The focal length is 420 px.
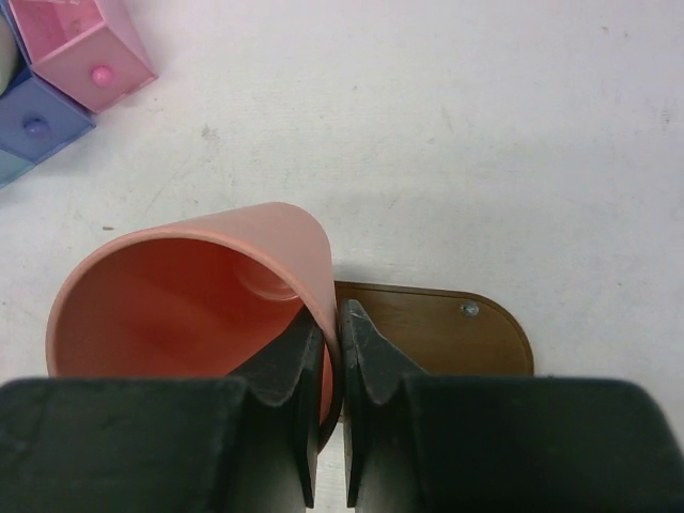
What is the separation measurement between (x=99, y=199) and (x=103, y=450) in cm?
43.0

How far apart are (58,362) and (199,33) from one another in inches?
15.41

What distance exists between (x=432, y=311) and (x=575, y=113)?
201mm

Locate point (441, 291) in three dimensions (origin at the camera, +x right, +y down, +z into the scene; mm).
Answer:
(73, 26, 302)

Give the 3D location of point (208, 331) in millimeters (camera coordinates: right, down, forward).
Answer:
(-57, 34, 184)

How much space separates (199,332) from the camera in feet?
0.587

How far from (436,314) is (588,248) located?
129 mm

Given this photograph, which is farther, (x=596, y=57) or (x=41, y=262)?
(x=41, y=262)

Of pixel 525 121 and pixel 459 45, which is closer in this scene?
pixel 525 121

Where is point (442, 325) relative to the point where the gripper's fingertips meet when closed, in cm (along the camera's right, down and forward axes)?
(7.6, 3.1, 14.8)

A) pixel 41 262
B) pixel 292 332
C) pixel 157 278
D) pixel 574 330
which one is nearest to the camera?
pixel 292 332

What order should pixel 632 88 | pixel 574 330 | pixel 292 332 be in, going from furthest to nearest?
pixel 632 88
pixel 574 330
pixel 292 332

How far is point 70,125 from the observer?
0.399 metres

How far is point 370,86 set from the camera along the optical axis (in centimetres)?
37.2

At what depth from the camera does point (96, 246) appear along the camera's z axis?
1.277 ft

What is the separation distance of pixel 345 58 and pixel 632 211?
0.883ft

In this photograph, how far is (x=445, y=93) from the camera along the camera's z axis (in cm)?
35.9

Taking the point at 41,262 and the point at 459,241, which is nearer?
the point at 459,241

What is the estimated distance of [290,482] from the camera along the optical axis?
6.6 cm

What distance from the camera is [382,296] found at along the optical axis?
0.309 m

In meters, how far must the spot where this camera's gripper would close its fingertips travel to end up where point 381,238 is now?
0.201

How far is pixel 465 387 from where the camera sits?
33 millimetres

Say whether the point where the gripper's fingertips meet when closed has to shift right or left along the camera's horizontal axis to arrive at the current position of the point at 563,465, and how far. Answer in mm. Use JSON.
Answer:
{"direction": "right", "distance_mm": 19}

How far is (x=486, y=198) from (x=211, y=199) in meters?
0.237

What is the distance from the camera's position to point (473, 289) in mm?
324

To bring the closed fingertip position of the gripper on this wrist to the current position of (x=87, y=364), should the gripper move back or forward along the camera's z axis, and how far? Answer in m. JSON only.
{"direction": "back", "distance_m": 0.019}

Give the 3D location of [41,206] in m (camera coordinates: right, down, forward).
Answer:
(-0.293, -0.047, 0.409)
